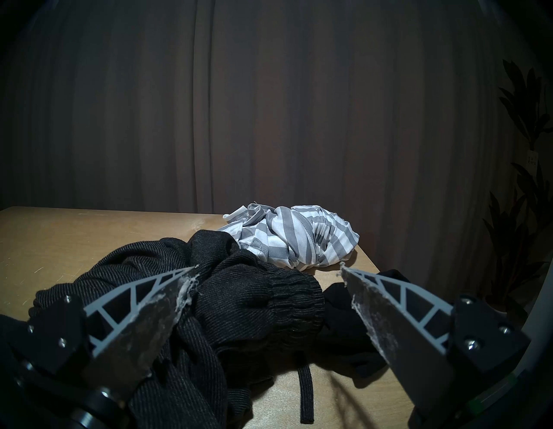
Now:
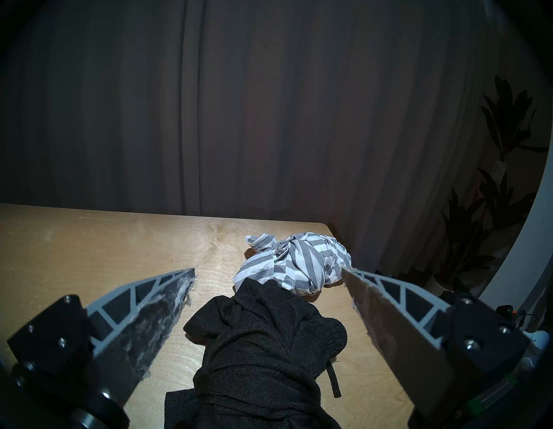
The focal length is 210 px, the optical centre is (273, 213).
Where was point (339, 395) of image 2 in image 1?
[311, 420]
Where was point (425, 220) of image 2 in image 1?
[468, 234]
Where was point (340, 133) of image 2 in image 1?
[355, 142]
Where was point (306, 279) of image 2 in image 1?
[283, 244]
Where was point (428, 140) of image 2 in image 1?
[454, 141]
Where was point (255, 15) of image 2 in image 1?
[257, 38]
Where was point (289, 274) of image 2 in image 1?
[260, 237]
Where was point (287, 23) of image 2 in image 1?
[287, 42]
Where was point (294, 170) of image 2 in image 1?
[310, 185]
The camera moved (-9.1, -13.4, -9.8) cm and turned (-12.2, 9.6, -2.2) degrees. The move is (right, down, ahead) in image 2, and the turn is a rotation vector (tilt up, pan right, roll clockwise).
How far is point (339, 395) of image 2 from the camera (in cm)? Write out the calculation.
Match in image 1: (311, 420)
Lens distortion: too large to triangulate
Depth by eye ≈ 24.5 cm
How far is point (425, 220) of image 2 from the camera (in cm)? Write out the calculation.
Match in image 1: (468, 234)
Lens distortion: too large to triangulate
Depth by eye ≈ 138.4 cm
